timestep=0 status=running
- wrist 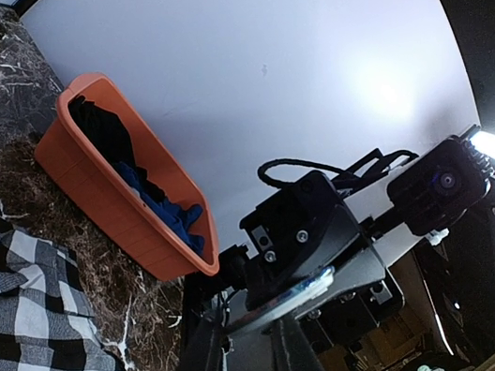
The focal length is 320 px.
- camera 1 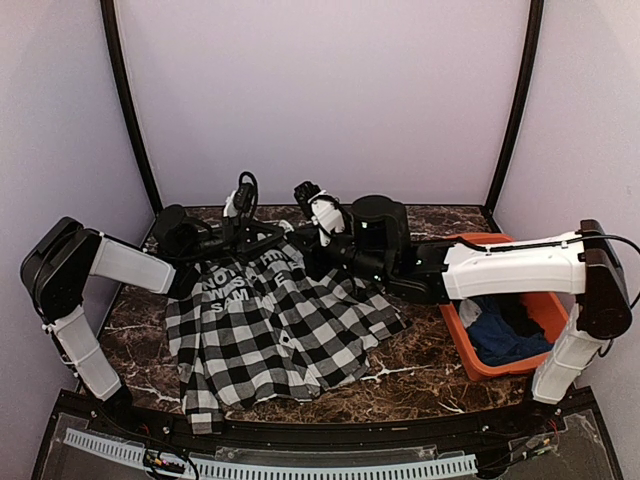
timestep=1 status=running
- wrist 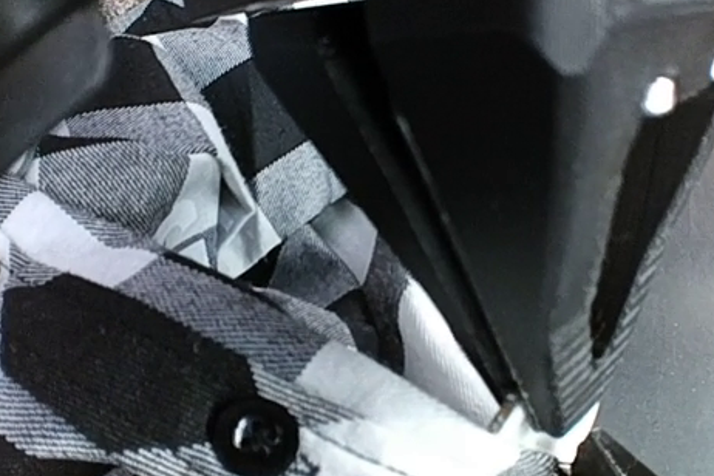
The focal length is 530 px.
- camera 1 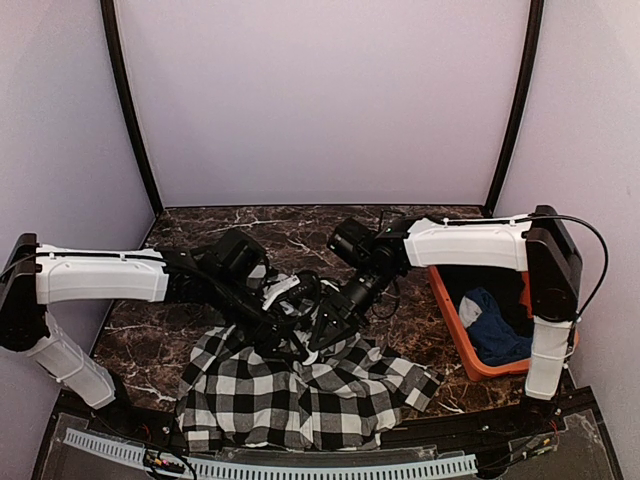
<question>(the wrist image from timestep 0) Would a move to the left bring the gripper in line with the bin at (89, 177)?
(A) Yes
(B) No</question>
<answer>A</answer>
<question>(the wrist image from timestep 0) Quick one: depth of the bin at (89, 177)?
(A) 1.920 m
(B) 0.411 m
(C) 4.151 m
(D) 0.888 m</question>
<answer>B</answer>
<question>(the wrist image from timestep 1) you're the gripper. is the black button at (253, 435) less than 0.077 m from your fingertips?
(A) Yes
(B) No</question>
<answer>A</answer>
